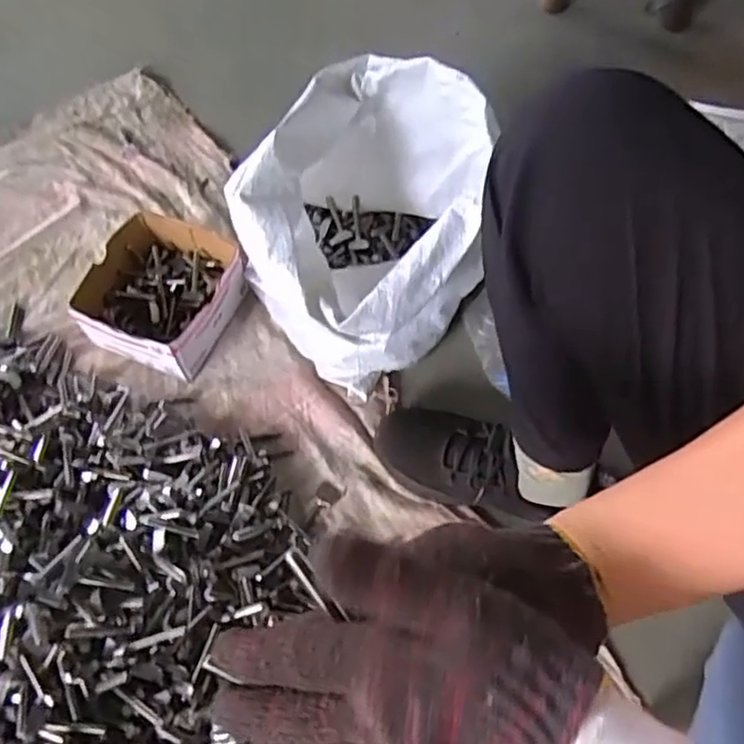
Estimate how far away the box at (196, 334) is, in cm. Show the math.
Endpoints: (201, 227), (122, 357)
Real size ≈ 17.0 cm
Size in pixels = √((201 − 122)² + (357 − 227)²) = 152 px
Focal length ≈ 670 px
Distance = focal length × real size / size in pixels = 670 × 17.0 / 152 = 74.9 cm
